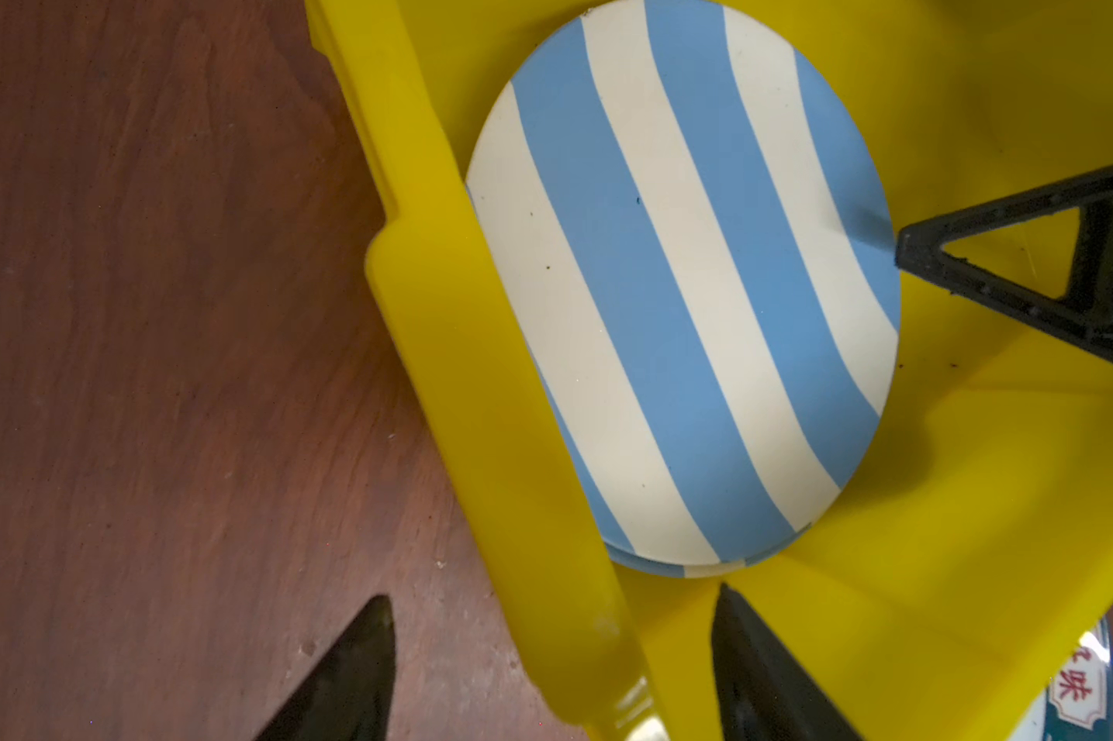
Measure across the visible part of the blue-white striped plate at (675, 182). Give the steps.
True span ≈ 20.5 cm
Edge pixels: (602, 6), (807, 526)
Span in pixels = √((807 - 602)² + (526 - 6)²) = 559 px
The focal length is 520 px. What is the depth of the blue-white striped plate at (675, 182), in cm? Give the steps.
Distance from the camera = focal length × true span / span in pixels = 520 × 20.5 / 559 = 19.1 cm
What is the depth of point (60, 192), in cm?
14.7
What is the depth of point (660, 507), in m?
0.190
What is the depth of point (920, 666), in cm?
14.8
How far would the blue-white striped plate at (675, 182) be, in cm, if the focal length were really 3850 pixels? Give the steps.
Distance from the camera = focal length × true span / span in pixels = 3850 × 20.5 / 559 = 141.2 cm
